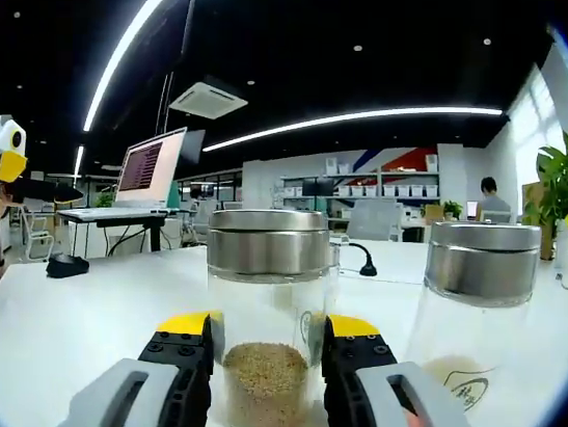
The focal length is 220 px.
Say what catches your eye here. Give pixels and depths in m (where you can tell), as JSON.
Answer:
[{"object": "seasoning bottle", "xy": [267, 321], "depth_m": 0.074}, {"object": "white table", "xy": [64, 321]}]

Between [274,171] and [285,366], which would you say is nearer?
[285,366]

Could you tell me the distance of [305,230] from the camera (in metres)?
0.078

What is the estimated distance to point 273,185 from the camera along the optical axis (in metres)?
5.518

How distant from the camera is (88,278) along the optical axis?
0.256m

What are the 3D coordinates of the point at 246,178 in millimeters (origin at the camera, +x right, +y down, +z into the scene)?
(-954, -910, 5519)

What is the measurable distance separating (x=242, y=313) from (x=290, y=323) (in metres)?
0.019

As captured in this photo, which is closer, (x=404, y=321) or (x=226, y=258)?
(x=226, y=258)

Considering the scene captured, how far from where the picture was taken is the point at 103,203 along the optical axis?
1.938 metres

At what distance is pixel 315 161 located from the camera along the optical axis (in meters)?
5.545

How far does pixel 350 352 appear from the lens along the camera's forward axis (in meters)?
0.071

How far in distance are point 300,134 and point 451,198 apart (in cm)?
377.8

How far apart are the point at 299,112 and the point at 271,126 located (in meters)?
0.809

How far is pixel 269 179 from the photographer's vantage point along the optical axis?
217.64 inches

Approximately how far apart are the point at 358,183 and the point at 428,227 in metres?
3.029

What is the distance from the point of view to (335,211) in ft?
18.062

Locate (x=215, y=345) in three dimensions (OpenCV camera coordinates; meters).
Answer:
(-0.030, 0.060, 0.083)

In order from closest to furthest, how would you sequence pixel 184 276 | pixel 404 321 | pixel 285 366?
pixel 285 366 < pixel 404 321 < pixel 184 276
